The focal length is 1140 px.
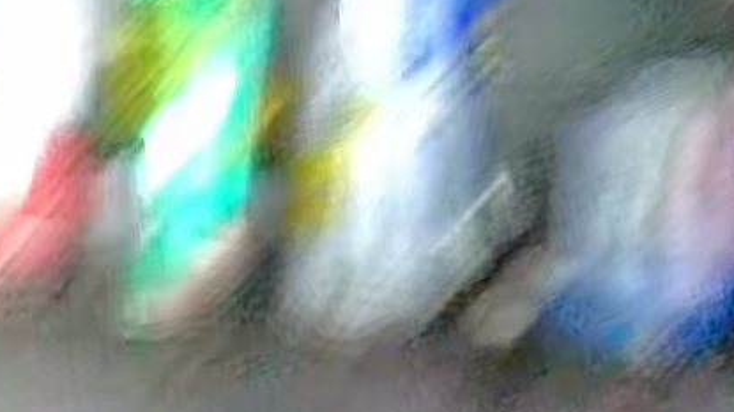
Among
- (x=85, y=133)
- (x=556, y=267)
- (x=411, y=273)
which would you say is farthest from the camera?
(x=556, y=267)

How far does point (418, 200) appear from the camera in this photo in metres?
0.45

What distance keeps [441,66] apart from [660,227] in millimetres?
123

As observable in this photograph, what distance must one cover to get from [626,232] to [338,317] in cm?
13.4

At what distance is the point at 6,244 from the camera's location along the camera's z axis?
425 millimetres

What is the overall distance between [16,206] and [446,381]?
232mm

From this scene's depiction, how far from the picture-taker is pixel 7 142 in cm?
42.4

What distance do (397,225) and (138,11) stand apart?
129 mm

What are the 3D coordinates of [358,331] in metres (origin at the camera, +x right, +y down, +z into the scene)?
(-0.004, 0.051, 0.461)

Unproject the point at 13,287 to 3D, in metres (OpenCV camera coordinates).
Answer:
(-0.134, 0.031, 0.428)

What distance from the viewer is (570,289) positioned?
51.4 cm

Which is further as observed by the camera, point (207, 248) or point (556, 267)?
point (556, 267)

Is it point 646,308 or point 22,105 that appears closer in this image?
point 22,105

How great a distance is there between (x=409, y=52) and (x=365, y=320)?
0.11 m

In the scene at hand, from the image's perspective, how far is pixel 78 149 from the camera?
16.78 inches

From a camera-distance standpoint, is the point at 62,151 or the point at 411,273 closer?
the point at 62,151

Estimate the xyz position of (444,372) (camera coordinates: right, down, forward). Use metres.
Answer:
(0.038, 0.081, 0.554)

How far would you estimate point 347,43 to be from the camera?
1.484ft

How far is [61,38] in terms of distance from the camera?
0.44 metres

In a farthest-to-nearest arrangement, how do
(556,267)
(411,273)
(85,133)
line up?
1. (556,267)
2. (411,273)
3. (85,133)

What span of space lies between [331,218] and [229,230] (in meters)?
0.04

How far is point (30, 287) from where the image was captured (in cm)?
43.0

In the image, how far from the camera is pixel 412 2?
1.451 feet
